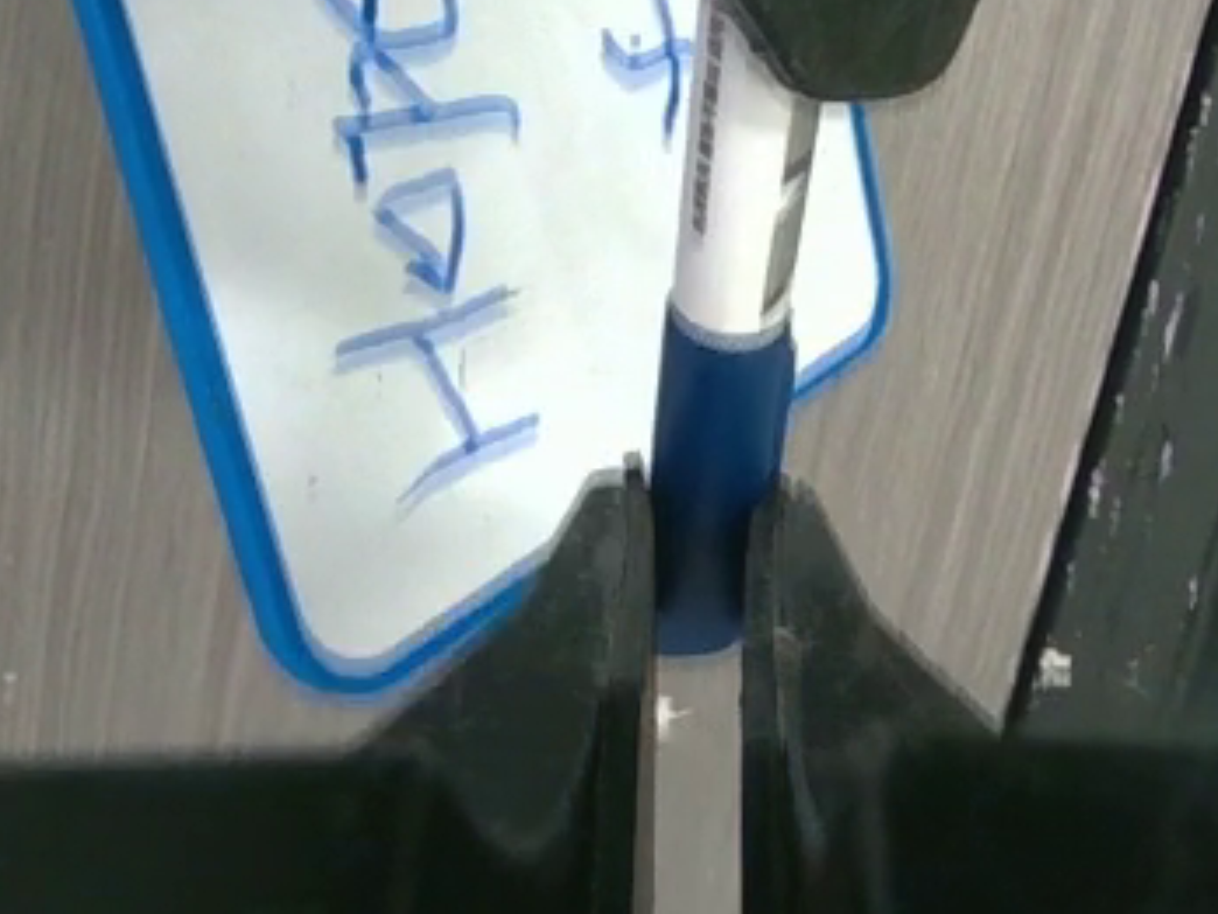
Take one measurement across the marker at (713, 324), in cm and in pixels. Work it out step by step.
Physical size ≈ 1.1 cm
Endpoints: (665, 319), (790, 333)
Size in pixels = √((790 - 665)² + (333 - 319)²) = 126 px
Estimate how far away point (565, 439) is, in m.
0.297
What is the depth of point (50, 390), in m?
0.419
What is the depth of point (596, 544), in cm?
11.7
